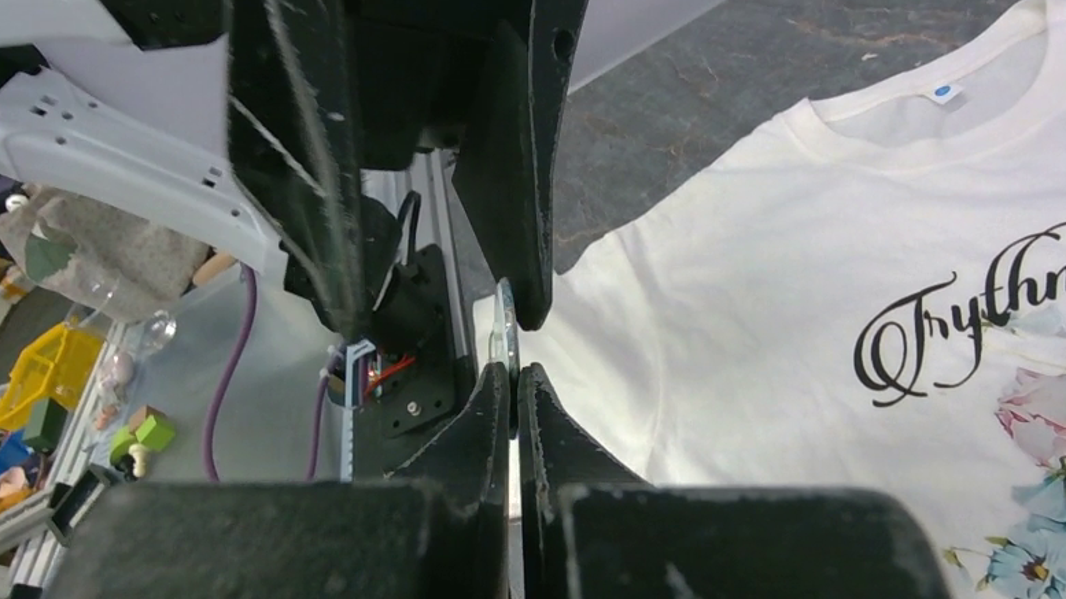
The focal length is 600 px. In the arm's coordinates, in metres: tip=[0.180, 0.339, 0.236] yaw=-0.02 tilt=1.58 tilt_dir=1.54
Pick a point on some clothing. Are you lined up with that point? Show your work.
Clothing: pixel (830, 329)
Spot straight below the gripper: (718, 589)
Offset right in the image: about 0.095 m
Offset up in the image: about 0.132 m
Image right, in the arm's axes = (cos(yaw), sin(yaw)) = (cos(-0.02), sin(-0.02)) = (1.000, -0.020)
Image up, in the arm's axes = (-sin(yaw), cos(yaw)) = (0.020, 1.000)
Move = offset right * image right + offset up * image up = 0.095 * (1.000, -0.020) + 0.132 * (0.020, 1.000) = (0.098, 0.130) m
New position = tip + move = (0.180, 0.339) + (0.098, 0.130) = (0.278, 0.469) m
Distance to move = sqrt(0.098^2 + 0.130^2) = 0.163 m
Lined up (within 0.02 m)? 0.163 >= 0.02, so no
